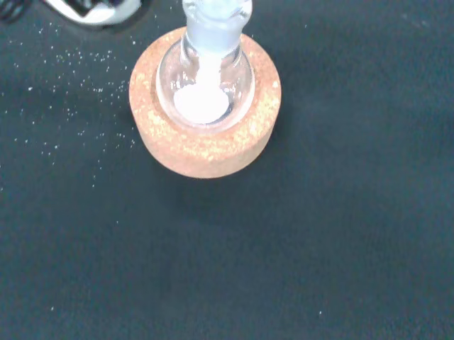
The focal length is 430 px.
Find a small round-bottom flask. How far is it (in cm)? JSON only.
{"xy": [206, 81], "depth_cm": 20.6}
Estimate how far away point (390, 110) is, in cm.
25.7
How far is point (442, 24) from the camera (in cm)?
27.8
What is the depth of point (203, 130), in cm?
21.6
